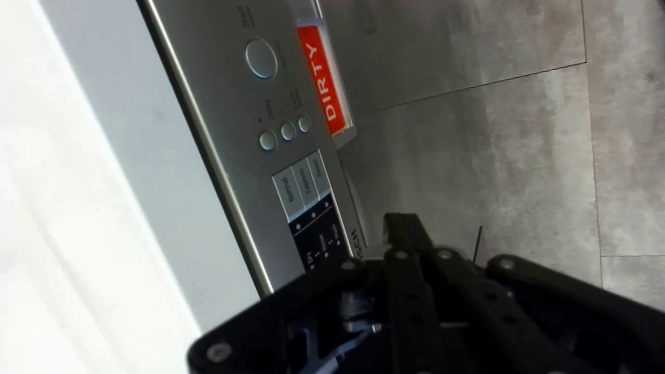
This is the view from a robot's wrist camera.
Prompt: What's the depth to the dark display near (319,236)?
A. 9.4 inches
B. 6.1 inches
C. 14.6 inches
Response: A.

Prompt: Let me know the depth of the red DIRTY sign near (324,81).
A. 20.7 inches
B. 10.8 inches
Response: B.

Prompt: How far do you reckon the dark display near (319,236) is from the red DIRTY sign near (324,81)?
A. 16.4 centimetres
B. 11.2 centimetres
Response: B.

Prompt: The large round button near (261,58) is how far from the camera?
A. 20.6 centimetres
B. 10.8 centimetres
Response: A.

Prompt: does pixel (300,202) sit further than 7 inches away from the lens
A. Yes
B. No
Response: A.

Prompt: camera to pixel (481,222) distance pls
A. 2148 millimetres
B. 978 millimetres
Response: B.

